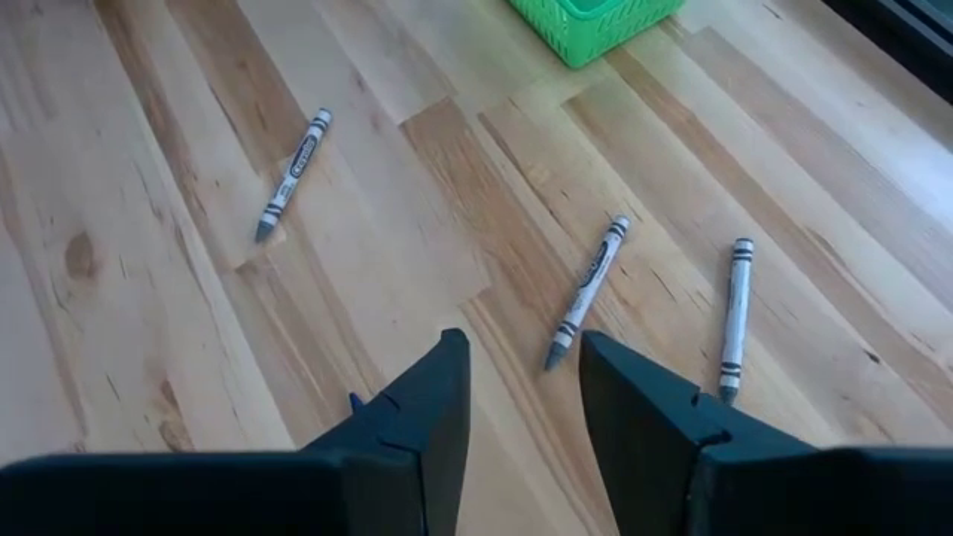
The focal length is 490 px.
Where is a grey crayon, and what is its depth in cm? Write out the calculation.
Position in the image: (319, 125)
Opposite edges: (257, 242), (327, 110)
Apparent size = √((327 − 257)² + (242 − 110)²) = 149 px
Real size ≈ 9.2 cm
Distance = focal length × real size / apparent size = 490 × 9.2 / 149 = 30.3 cm
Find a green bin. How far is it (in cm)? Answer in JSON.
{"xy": [584, 27], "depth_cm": 25.5}
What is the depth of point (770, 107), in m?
0.285
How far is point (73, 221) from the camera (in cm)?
28.7
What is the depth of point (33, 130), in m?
0.311
